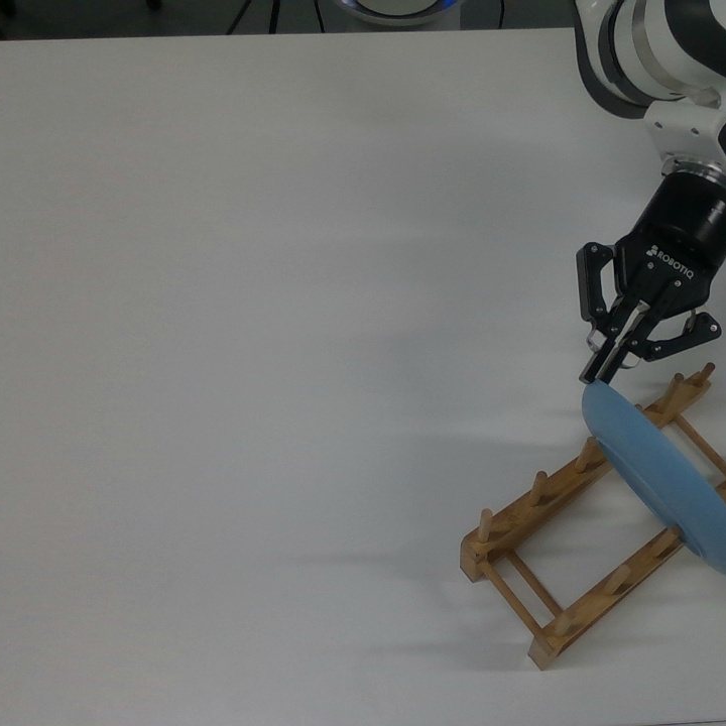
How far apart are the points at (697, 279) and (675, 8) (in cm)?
20.3
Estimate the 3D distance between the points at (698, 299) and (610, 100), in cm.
20.7
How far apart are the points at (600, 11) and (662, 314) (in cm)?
27.6
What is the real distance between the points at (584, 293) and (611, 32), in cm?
22.2
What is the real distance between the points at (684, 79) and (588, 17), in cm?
12.3
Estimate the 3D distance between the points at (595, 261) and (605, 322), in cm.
4.7
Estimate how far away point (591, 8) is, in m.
0.771
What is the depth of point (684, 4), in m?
0.664
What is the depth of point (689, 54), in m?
0.675
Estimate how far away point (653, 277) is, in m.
0.701
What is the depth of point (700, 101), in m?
0.725
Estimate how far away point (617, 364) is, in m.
0.690
